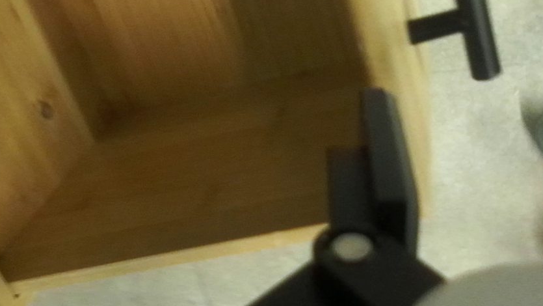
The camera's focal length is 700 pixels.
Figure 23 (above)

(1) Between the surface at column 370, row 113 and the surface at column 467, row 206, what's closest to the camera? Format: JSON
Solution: {"answer": "surface at column 370, row 113"}
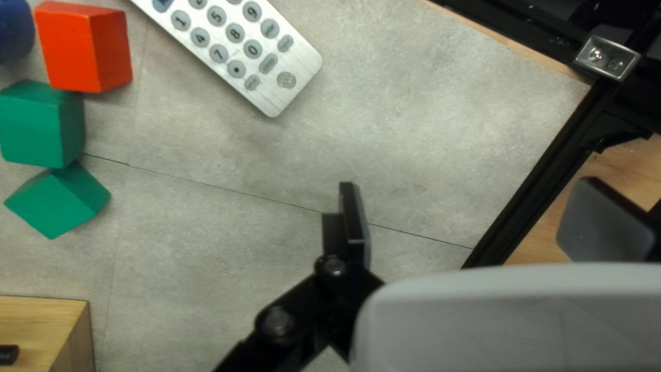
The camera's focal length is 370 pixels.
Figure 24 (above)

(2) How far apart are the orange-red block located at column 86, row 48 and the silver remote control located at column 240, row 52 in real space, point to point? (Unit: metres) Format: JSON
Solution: {"answer_m": 0.076}
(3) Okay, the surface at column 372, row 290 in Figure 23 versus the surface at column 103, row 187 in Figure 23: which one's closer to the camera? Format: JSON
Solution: {"answer": "surface at column 372, row 290 in Figure 23"}
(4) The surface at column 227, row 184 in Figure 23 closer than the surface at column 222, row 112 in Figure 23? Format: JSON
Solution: {"answer": true}
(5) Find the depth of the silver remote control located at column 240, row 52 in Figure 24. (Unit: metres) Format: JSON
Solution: {"answer_m": 0.206}
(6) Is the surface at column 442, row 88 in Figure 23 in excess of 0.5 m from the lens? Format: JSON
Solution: {"answer": false}
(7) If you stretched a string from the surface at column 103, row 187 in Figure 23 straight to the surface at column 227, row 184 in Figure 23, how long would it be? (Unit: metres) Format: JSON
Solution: {"answer_m": 0.068}
